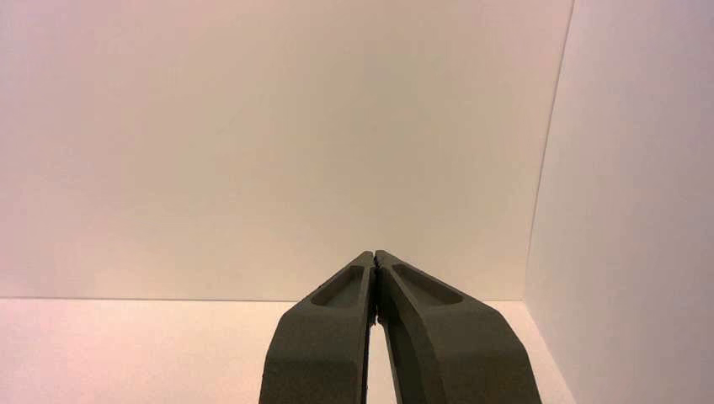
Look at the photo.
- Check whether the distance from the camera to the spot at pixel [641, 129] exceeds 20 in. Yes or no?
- No.
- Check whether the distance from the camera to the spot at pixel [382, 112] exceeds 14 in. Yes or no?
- Yes.
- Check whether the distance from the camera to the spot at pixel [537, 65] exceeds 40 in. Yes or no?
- No.
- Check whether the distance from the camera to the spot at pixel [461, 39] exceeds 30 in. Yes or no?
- No.
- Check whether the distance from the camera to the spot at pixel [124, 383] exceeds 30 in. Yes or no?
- No.
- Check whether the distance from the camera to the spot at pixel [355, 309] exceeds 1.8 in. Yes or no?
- Yes.
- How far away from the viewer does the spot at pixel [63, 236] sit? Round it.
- Around 25 in.
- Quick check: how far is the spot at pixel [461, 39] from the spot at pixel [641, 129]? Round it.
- Around 10 in.
